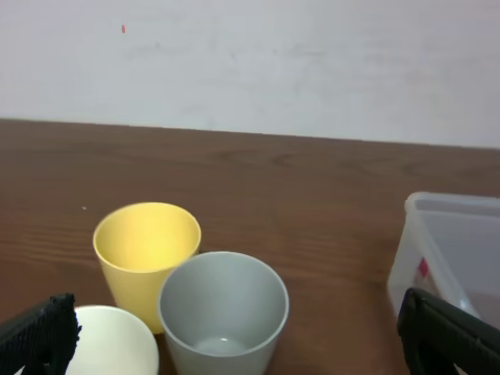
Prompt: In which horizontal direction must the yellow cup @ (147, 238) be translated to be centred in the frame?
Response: right

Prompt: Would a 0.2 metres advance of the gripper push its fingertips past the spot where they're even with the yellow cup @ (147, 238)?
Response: yes

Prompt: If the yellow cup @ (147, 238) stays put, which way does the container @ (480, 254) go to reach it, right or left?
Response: left

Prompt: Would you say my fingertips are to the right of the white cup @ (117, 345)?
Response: yes

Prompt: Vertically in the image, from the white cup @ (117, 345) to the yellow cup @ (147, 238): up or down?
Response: up

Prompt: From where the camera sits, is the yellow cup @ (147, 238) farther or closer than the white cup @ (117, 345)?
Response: farther

